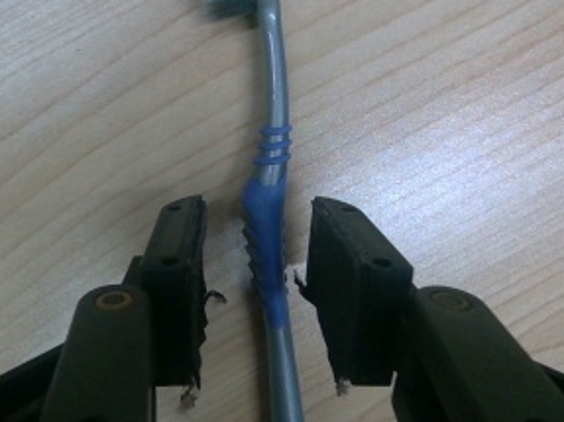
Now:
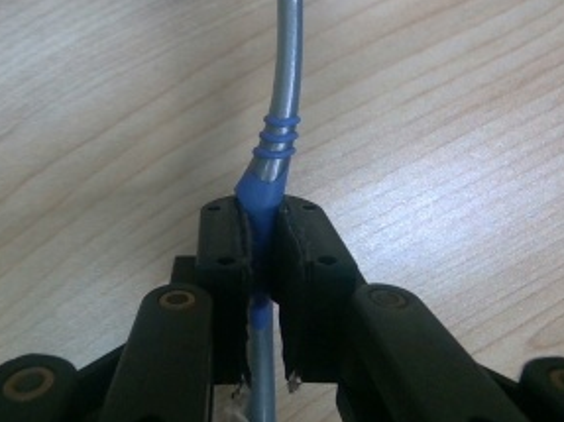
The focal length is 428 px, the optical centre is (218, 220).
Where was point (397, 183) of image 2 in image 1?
[359, 177]
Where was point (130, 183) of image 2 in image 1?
[57, 183]
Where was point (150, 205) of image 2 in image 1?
[80, 206]
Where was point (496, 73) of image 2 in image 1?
[475, 48]
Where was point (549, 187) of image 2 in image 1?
[534, 179]
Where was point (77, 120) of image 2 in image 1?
out of view
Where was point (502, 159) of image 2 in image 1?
[480, 148]
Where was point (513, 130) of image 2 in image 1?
[494, 114]
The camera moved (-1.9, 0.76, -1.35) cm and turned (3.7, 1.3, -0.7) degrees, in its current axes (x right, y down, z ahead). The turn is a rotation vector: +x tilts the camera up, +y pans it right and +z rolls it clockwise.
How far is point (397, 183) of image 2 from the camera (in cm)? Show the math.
Same point in image 1: (359, 177)
Lens distortion: small
With the camera's turn undone = (359, 177) rotated by (-3.7, -1.3, 0.7) degrees = (348, 207)
Parallax in x = 348 - 397 = -49 px
Pixels from centre = 348 - 218 = 130 px
Depth = (focal length * move right - pixels from centre * move ahead) / parallax = (428 * (-1.9) - 130 * (-1.35)) / (-49) = (-813.2 - (-175.5)) / (-49) = -637.7 / (-49) = 13.0 cm
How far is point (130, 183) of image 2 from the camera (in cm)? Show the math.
Same point in image 1: (57, 183)
Lens distortion: small
With the camera's turn undone = (57, 183) rotated by (-3.7, -1.3, 0.7) degrees = (47, 208)
Parallax in x = 47 - 130 = -83 px
Pixels from centre = 47 - 218 = -171 px
Depth = (focal length * move right - pixels from centre * move ahead) / parallax = (428 * (-1.9) - (-171) * (-1.35)) / (-83) = (-813.2 - 230.85) / (-83) = -1044.05 / (-83) = 12.6 cm
